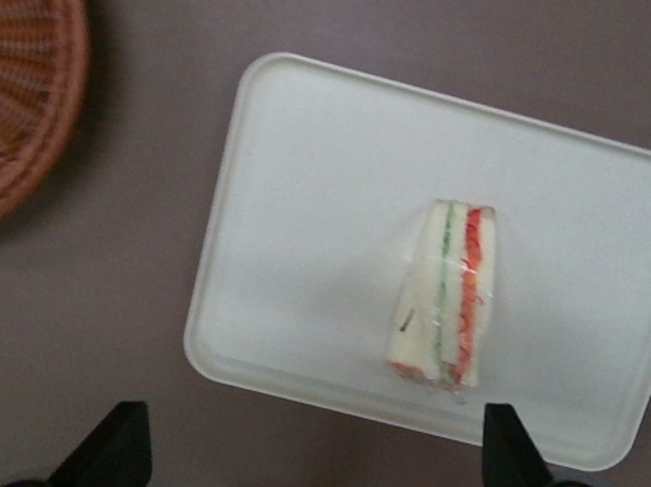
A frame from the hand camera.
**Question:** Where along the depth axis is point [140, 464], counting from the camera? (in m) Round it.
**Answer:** Around 0.15 meters.

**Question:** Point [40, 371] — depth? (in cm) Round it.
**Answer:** 49 centimeters.

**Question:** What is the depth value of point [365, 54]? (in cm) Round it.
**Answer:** Looks like 42 centimeters.

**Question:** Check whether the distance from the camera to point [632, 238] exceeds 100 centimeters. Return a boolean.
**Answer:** False

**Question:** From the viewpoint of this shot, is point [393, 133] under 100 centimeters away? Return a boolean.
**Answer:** True

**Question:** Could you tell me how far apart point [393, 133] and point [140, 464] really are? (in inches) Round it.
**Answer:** ~13 inches

